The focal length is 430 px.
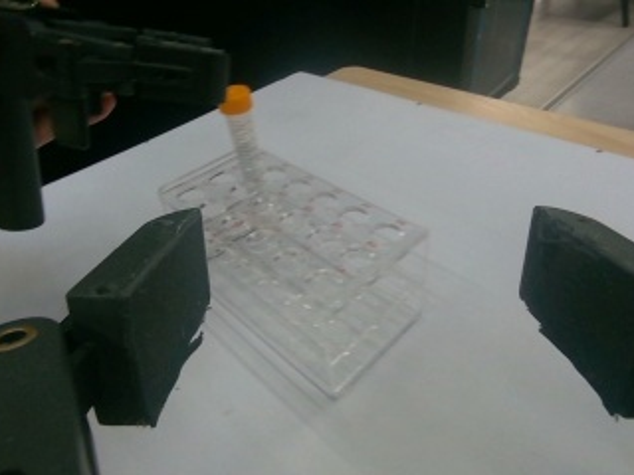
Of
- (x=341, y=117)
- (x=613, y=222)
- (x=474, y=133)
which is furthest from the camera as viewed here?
(x=341, y=117)

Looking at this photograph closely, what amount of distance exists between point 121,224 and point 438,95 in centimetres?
41.8

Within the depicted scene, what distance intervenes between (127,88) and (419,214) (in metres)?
0.236

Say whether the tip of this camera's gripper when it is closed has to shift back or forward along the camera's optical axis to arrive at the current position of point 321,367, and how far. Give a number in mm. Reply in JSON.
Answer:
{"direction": "forward", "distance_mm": 116}

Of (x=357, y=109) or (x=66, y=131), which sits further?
(x=357, y=109)

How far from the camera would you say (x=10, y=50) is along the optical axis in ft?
0.570

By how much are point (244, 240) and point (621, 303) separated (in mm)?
192

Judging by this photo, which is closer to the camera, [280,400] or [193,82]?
[193,82]

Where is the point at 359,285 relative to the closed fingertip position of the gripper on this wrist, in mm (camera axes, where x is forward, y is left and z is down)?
(89, -7, 16)

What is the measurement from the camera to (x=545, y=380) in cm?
23.0

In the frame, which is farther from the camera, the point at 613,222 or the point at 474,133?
the point at 474,133

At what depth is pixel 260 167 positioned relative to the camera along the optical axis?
28.9 centimetres

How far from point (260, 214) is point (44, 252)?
21.4cm

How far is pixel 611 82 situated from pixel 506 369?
251.8cm

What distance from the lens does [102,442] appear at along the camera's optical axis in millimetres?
230

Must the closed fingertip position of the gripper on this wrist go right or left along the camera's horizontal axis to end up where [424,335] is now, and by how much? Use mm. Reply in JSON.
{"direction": "right", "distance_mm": 53}

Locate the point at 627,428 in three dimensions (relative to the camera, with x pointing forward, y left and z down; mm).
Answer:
(207, -155, 95)

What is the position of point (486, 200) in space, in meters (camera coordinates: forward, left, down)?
(0.357, -0.143, -0.031)

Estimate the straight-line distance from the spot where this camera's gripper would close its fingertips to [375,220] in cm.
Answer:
13.0

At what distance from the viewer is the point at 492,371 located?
23.9 centimetres

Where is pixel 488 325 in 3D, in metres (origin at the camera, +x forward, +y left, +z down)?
(0.262, -0.106, 0.055)

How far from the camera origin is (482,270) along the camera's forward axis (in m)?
0.298

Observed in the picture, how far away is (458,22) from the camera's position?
54.31 inches

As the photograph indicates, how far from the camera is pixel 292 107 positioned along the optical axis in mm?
528

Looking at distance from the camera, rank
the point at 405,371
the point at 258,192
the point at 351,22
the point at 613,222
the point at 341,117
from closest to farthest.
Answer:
the point at 405,371 → the point at 258,192 → the point at 613,222 → the point at 341,117 → the point at 351,22

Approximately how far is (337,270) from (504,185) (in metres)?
0.228

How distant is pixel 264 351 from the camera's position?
0.265m
